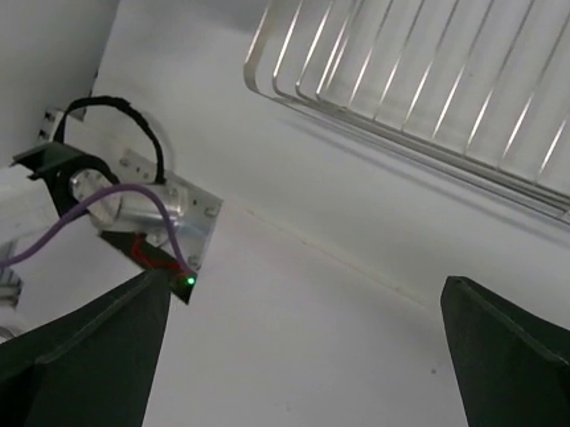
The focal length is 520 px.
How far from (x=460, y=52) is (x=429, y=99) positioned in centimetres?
4.7

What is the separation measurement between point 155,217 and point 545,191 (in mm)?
415

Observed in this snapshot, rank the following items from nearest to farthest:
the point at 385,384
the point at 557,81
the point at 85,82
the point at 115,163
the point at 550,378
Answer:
the point at 550,378 < the point at 557,81 < the point at 385,384 < the point at 115,163 < the point at 85,82

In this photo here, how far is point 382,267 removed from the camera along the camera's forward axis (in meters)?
0.46

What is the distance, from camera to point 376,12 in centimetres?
49.0

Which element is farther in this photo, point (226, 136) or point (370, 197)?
point (226, 136)

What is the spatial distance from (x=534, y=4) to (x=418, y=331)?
280 millimetres

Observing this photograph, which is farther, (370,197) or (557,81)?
(370,197)

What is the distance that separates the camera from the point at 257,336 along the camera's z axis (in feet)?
1.76

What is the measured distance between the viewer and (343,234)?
1.605 ft

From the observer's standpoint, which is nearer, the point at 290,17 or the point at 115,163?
the point at 290,17

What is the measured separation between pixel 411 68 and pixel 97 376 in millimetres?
421

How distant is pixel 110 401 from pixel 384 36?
44.4cm

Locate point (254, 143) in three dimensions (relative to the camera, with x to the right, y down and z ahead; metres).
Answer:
(-0.033, -0.076, 0.568)

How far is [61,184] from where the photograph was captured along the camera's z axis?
507mm

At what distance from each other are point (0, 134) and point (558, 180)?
2.637 feet

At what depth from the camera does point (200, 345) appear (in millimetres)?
586

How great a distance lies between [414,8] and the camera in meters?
0.46

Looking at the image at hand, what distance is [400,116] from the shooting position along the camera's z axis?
46.4 cm

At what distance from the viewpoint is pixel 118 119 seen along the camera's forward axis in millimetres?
719

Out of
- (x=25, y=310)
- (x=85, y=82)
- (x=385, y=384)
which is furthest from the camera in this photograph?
(x=85, y=82)

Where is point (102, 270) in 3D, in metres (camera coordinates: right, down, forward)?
(-0.245, 0.077, 0.713)

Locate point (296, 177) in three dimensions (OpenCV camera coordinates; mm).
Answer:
(12, -36, 529)
